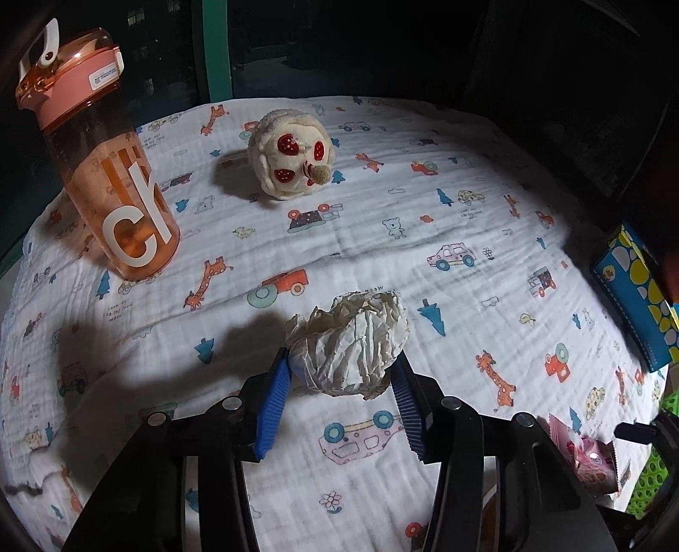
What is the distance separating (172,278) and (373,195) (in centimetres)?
21.3

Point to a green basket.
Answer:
[654, 476]

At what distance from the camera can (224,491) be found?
0.041 meters

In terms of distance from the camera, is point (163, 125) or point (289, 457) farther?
point (163, 125)

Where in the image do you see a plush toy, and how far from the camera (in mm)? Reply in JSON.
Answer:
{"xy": [293, 155], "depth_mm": 199}

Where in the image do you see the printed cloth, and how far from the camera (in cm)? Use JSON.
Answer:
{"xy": [425, 212], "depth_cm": 25.8}

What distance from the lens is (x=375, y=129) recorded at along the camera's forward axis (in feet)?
1.206

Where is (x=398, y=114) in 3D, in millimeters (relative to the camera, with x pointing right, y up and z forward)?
(112, 325, 400)

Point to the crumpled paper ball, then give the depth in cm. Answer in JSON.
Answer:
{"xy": [349, 343], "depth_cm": 10.1}

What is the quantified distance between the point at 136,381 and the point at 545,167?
2.520ft

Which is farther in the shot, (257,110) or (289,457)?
(257,110)

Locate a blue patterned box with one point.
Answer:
(637, 297)

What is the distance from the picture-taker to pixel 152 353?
155mm

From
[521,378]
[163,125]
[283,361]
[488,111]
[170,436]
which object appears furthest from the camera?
[488,111]

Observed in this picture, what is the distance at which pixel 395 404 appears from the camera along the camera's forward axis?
0.155 metres

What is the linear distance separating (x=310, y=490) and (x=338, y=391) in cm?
7.8

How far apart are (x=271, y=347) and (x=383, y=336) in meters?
0.095

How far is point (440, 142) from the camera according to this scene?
36.8 centimetres

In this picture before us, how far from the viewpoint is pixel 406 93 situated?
16.93 inches

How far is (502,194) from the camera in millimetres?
303

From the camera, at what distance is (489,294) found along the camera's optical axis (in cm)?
20.8

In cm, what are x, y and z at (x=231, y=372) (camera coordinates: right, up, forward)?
(-7.1, -5.5, 15.7)

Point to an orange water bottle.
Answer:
[106, 178]
